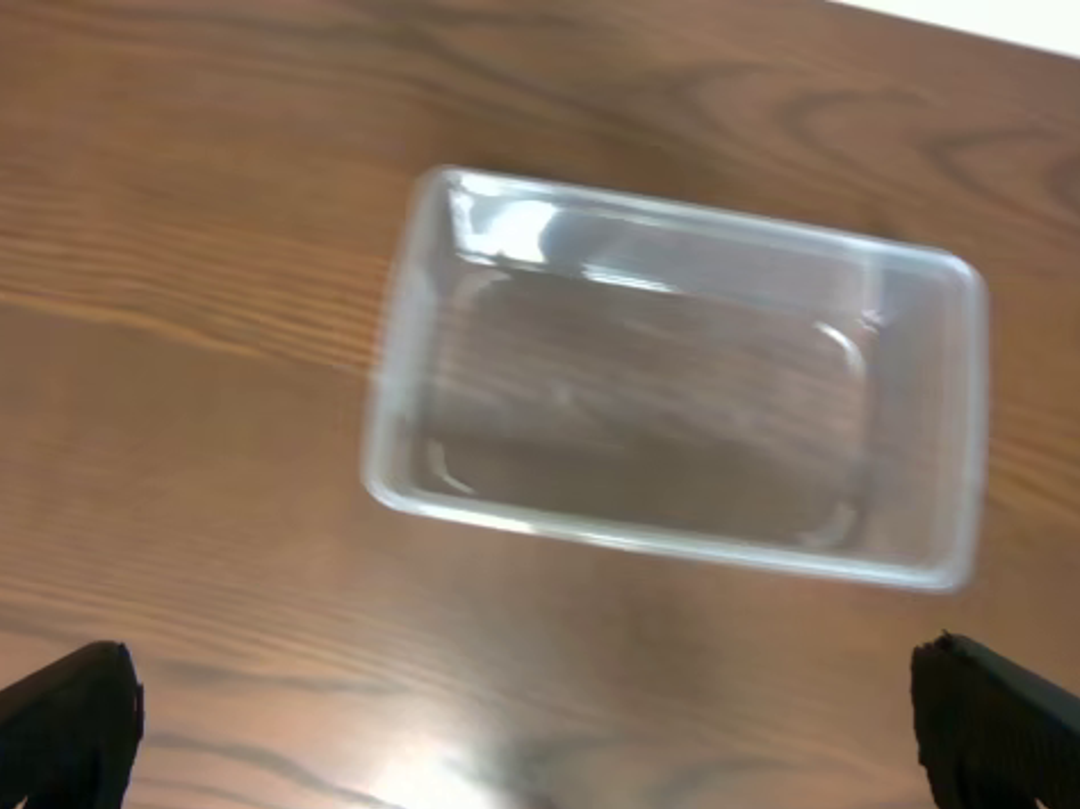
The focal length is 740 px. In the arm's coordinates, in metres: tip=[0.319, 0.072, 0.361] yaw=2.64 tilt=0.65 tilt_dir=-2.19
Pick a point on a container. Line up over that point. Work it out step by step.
Container: at (680, 379)
Spot straight below the gripper: (499, 580)
Gap right in the picture ≈ 0.117 m
Gap up in the picture ≈ 0.132 m
Picture right, in the arm's axes = (cos(yaw), sin(yaw)) = (cos(2.64), sin(2.64)) = (-0.877, 0.481)
Picture up, in the arm's axes = (-sin(yaw), cos(yaw)) = (-0.481, -0.877)
Move = gap right * picture right + gap up * picture up = 0.117 * (-0.877, 0.481) + 0.132 * (-0.481, -0.877) = (-0.166, -0.059) m
Target = tip + move = (0.319, 0.072) + (-0.166, -0.059) = (0.153, 0.013) m
Length of the move = sqrt((-0.166)^2 + (-0.059)^2) = 0.176 m
Lined up before the move (within 0.02 m)? 0.176 >= 0.02, so no
